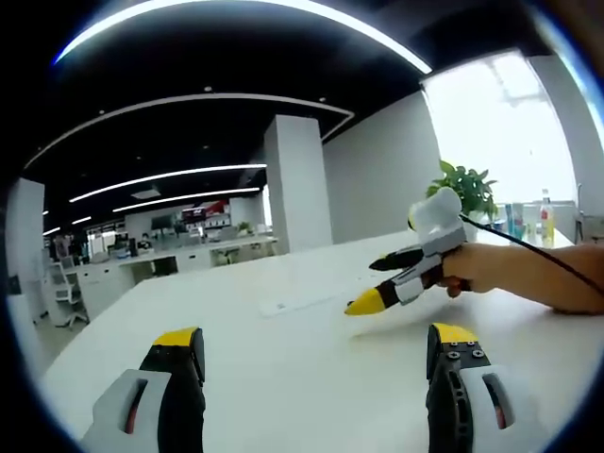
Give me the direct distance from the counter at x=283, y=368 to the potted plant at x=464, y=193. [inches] 33.0 in
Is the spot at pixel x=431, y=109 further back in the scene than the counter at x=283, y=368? yep
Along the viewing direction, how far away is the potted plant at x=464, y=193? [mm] 612 mm
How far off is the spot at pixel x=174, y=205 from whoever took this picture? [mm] 4310 mm
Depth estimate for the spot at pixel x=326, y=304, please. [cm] 32.3 cm
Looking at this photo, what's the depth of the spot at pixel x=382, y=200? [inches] 114.4 in
